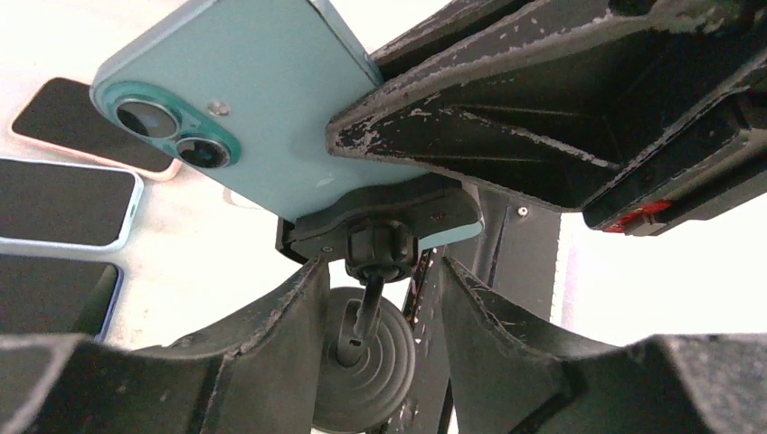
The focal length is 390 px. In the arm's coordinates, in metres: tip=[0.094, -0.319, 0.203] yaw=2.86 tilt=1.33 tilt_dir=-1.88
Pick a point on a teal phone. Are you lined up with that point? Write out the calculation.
Teal phone: pixel (227, 86)
Where the gripper would land, going straight down: (379, 264)
Gap right in the picture ≈ -0.047 m
Gap up in the picture ≈ 0.025 m
Picture right, in the arm's axes = (cos(yaw), sin(yaw)) = (cos(2.86), sin(2.86)) = (-0.961, 0.278)
Picture up, in the arm's axes = (-sin(yaw), cos(yaw)) = (-0.278, -0.961)
Move = gap right × picture right + gap up × picture up = -0.047 × (-0.961, 0.278) + 0.025 × (-0.278, -0.961) = (0.038, -0.037) m
Target = tip + move = (0.094, -0.319) + (0.038, -0.037) = (0.132, -0.356) m
Distance to move = √(0.038² + (-0.037)²) = 0.053 m
Lined up (within 0.02 m)? 0.053 ≥ 0.02, so no
